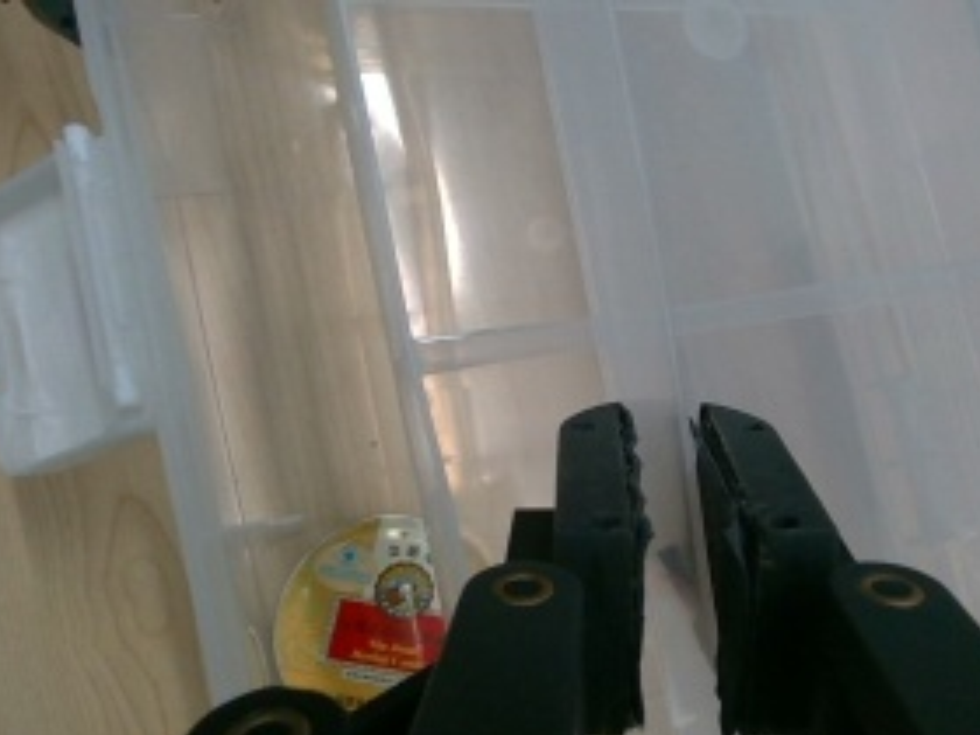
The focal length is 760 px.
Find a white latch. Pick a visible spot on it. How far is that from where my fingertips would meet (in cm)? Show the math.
Where the fingertips would meet: pixel (654, 463), depth ≈ 11.2 cm
White latch: pixel (40, 232), depth ≈ 17.8 cm
Ahead = object depth − fingertip depth = 17.8 − 11.2 = 6.6 cm
Right of the fingertips ≈ -13.9 cm
Down from the fingertips ≈ -5.1 cm
Distance = √(ahead² + right² + down²) = √(6.6² + (-13.9)² + (-5.1)²) = 16.2 cm
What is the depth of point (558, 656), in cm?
6.3
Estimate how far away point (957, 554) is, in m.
0.197
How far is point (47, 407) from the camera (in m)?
0.176
